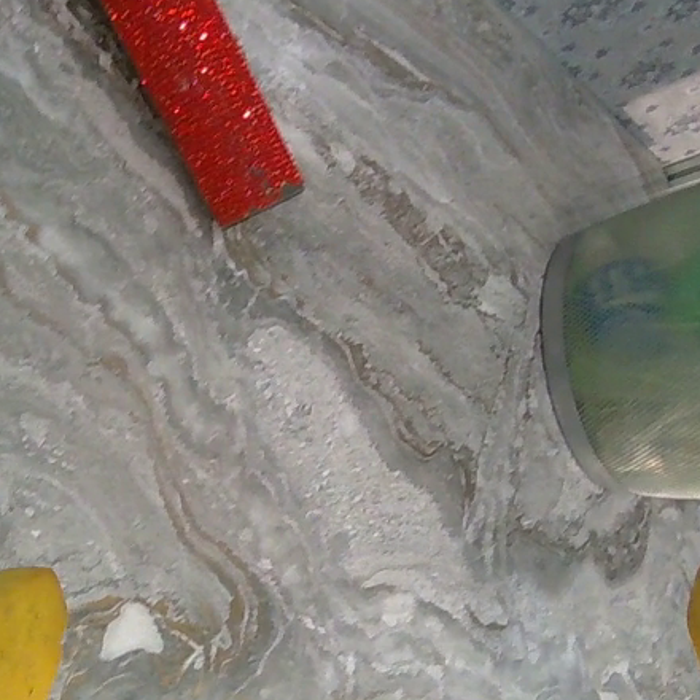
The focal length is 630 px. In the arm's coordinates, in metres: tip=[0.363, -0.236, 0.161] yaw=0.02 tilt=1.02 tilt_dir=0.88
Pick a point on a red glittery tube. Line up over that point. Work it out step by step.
Red glittery tube: at (171, 26)
Where the gripper would land: (33, 563)
Gap right in the image ~ 0.010 m
Gap up in the image ~ 0.182 m
Image right, in the arm's axes = (cos(yaw), sin(yaw)) = (cos(0.02), sin(0.02)) = (1.000, 0.020)
Image up, in the arm's axes = (-sin(yaw), cos(yaw)) = (-0.020, 1.000)
Move = gap right * image right + gap up * image up = 0.010 * (1.000, 0.020) + 0.182 * (-0.020, 1.000) = (0.006, 0.182) m
New position = tip + move = (0.363, -0.236) + (0.006, 0.182) = (0.369, -0.054) m
Distance to move = sqrt(0.006**2 + 0.182**2) = 0.182 m
Lined up before the move (within 0.02 m)? 0.182 >= 0.02, so no
